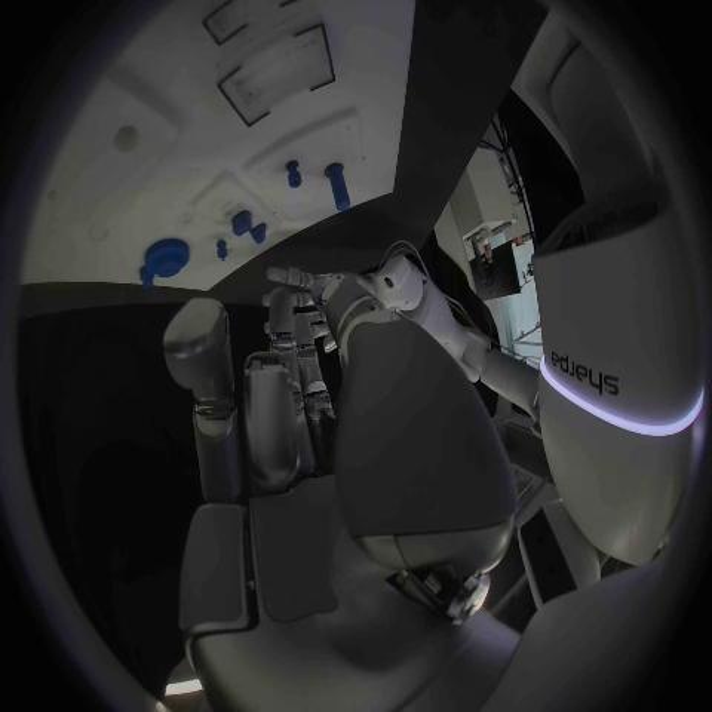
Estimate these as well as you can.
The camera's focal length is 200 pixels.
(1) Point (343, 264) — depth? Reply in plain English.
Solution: Depth: 57.7 centimetres.
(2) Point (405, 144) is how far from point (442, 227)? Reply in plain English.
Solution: Straight line: 156.7 centimetres.
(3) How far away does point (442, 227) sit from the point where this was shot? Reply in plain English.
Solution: The depth is 143.1 centimetres.
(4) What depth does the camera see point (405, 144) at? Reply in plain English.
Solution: Estimated at 18.4 centimetres.
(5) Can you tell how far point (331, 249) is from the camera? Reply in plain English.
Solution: Roughly 44.0 centimetres from the viewpoint.
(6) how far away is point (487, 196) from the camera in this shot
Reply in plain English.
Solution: Depth: 120.7 centimetres.
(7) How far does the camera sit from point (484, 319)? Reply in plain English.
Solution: Maybe 133.5 centimetres.
